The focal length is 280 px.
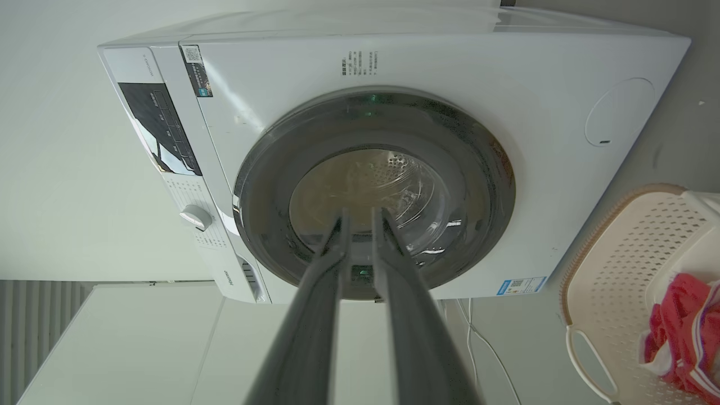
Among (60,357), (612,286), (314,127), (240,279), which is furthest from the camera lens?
(60,357)

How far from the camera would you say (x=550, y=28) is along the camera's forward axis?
0.35 metres

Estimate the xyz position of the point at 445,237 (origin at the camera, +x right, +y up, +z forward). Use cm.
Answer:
(17.9, -7.4, 56.1)

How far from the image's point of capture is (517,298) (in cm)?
88.6

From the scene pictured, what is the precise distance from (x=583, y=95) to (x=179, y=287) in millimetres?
1926

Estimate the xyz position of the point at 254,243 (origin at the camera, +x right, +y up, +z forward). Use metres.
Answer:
(-0.193, -0.080, 0.522)

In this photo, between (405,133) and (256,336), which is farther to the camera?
(256,336)

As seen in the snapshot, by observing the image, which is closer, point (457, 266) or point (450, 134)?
point (450, 134)

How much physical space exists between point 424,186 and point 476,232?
0.13m

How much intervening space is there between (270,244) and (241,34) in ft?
1.15

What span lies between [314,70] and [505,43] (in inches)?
9.86

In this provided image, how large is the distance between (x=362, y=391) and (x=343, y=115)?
1.19 metres

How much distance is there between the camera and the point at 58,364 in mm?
1203

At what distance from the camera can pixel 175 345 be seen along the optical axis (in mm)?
1287

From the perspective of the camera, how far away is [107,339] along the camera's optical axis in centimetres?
132.1

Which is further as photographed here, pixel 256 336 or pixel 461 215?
pixel 256 336

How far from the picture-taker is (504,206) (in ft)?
1.55

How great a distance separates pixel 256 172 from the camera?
1.375ft

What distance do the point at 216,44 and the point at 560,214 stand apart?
0.66 metres

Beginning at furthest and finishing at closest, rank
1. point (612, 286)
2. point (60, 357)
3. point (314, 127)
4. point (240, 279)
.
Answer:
point (60, 357) > point (240, 279) > point (612, 286) > point (314, 127)

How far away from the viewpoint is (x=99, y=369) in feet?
3.92

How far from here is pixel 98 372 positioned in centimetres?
118.4

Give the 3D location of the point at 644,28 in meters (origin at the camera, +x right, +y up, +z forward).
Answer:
(0.429, 0.256, 0.383)
